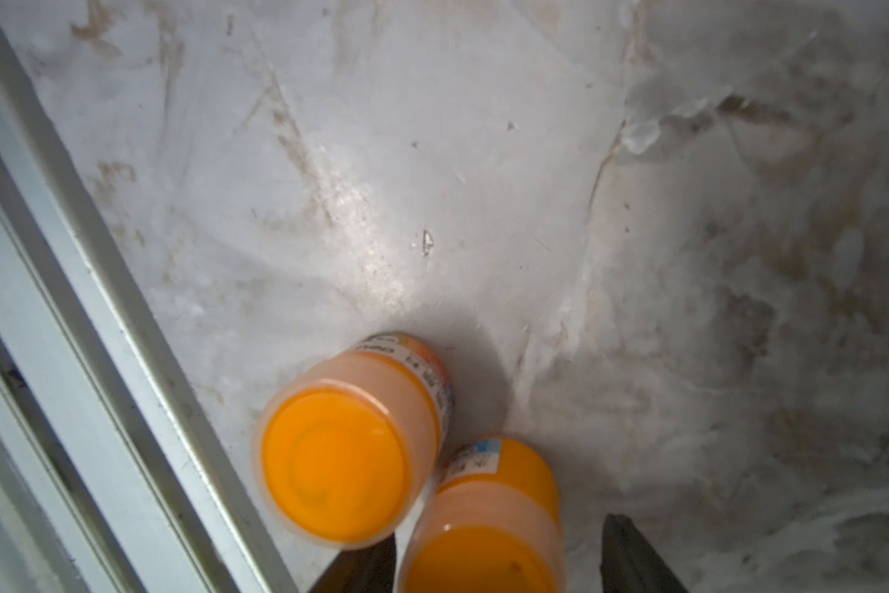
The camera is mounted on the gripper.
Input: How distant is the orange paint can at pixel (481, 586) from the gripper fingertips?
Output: 1.8 cm
